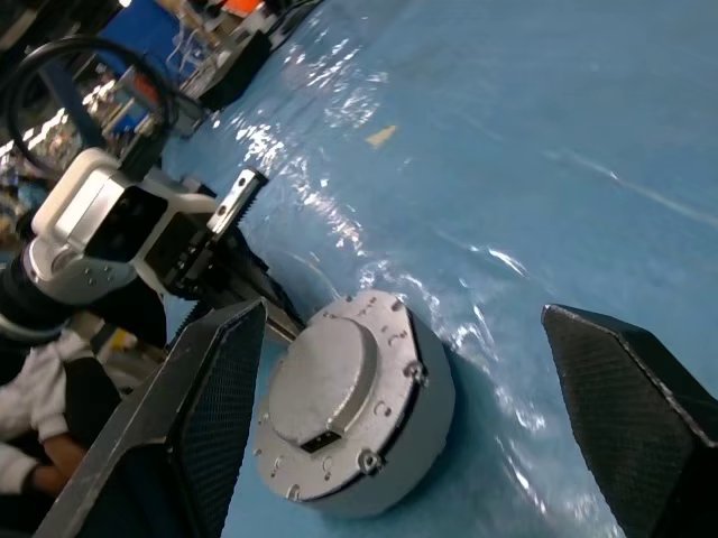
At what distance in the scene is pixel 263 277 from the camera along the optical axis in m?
0.231

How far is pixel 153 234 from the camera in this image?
238 millimetres

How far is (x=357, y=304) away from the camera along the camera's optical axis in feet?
0.675

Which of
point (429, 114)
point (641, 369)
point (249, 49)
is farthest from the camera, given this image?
point (249, 49)

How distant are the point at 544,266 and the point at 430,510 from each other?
4.50 inches

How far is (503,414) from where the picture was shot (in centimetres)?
17.2

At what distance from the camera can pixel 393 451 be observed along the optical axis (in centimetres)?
15.0

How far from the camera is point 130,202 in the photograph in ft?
0.680

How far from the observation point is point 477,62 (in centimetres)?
35.7

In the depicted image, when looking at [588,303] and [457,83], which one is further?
[457,83]

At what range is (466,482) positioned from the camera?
165mm

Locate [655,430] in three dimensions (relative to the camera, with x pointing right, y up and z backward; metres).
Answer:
(0.045, -0.023, -0.065)

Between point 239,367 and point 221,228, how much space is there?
16.7cm

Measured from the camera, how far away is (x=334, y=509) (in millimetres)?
161

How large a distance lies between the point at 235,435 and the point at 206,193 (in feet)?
0.765

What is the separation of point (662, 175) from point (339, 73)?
45.3 centimetres

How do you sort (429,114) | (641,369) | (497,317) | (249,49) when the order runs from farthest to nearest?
1. (249,49)
2. (429,114)
3. (497,317)
4. (641,369)

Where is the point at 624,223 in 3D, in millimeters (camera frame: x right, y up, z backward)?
(116, 22, -188)

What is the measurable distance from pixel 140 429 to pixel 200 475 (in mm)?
12

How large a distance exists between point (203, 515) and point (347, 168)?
1.134 feet

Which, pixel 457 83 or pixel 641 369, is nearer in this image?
pixel 641 369

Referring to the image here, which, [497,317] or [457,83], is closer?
[497,317]

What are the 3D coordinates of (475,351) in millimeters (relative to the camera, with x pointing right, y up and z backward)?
(55, -35, -197)
